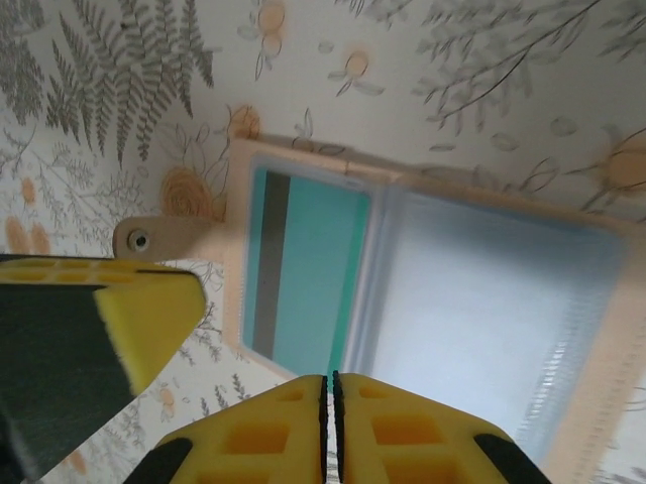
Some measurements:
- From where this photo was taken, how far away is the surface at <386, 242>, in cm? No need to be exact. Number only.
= 14
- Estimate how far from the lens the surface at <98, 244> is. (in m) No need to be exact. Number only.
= 0.25
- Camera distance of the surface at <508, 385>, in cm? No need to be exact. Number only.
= 13
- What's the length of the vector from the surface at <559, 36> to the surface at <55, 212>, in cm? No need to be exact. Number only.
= 31
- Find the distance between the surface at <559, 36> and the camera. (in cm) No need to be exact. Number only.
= 11
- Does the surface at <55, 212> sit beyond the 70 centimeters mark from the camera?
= no
